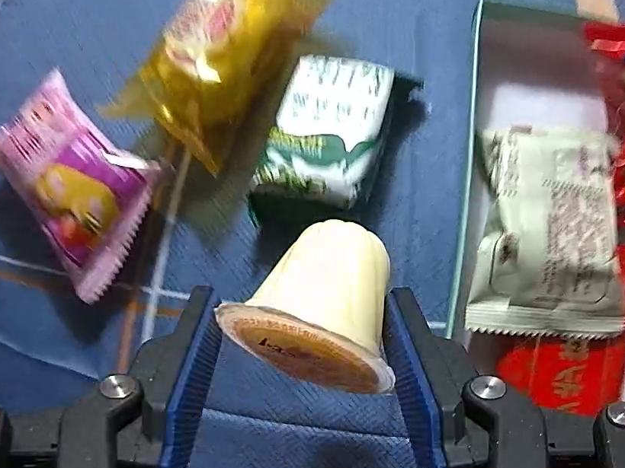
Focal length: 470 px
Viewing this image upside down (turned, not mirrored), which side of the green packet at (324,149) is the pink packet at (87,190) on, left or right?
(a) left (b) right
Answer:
b
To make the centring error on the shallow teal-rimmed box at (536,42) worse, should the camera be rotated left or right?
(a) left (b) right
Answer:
a
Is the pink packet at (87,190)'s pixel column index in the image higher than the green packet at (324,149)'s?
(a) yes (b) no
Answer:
b
